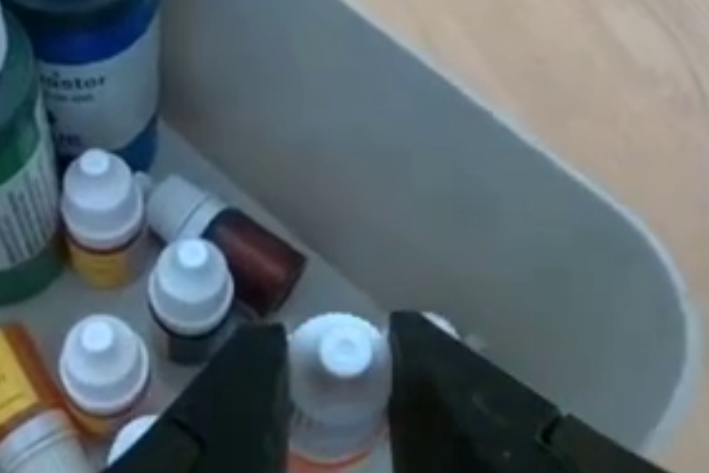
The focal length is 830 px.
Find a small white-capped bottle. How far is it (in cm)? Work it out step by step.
Pixel: (104, 368)
Endpoints: (69, 403), (137, 335)
Apparent span = √((137 - 69)² + (403 - 335)²) = 96 px
Physical span ≈ 1.9 cm
Depth = focal length · physical span / apparent span = 830 · 1.9 / 96 = 16.4 cm
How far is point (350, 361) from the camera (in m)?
0.096
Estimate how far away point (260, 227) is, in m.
0.195
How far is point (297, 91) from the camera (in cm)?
17.2
